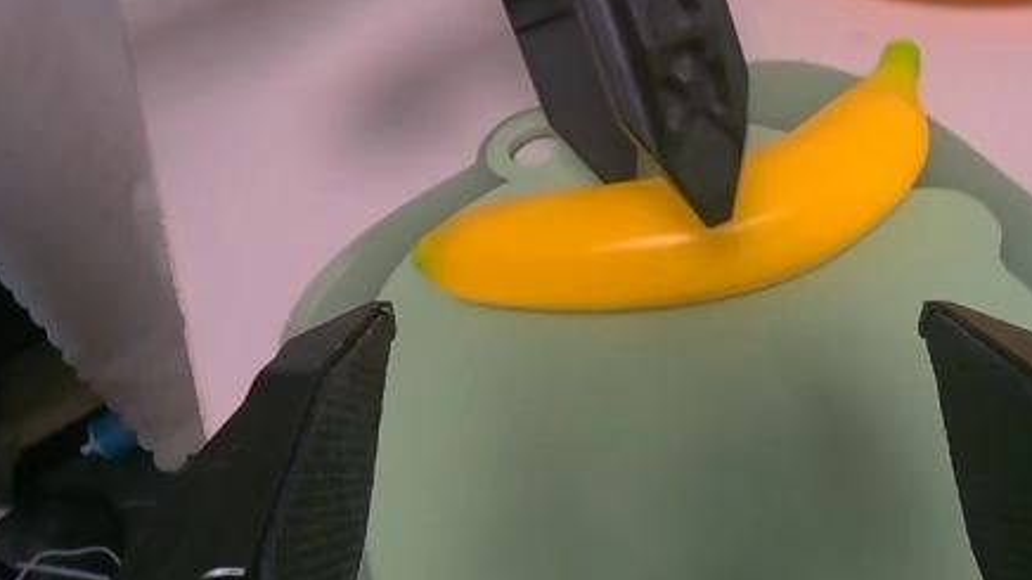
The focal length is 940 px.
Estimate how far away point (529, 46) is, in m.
0.28
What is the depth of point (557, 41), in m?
0.27
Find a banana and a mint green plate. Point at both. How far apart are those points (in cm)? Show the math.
Banana: at (616, 245), depth ≈ 25.4 cm
Mint green plate: at (678, 517), depth ≈ 21.1 cm
Difference in the image plane ≈ 6.4 cm
Depth difference = 25.4 - 21.1 = 4.3 cm
Distance = √(difference in the image plane² + depth difference²) = √(6.4² + 4.3²) = 7.7 cm
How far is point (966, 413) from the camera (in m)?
0.11
